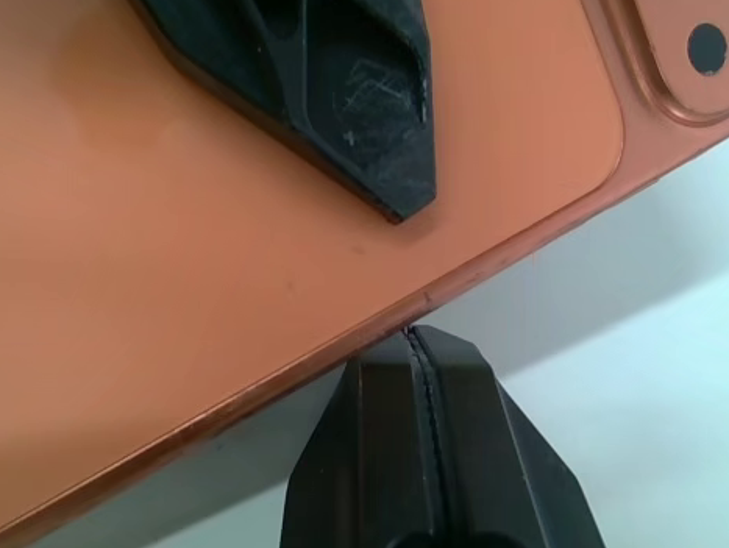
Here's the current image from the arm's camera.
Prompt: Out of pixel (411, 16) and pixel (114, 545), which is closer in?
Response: pixel (411, 16)

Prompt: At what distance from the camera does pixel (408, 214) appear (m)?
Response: 0.073

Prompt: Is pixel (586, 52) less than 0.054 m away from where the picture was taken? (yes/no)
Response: No

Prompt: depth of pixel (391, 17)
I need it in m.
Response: 0.068

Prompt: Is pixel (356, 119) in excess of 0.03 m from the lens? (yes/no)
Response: Yes

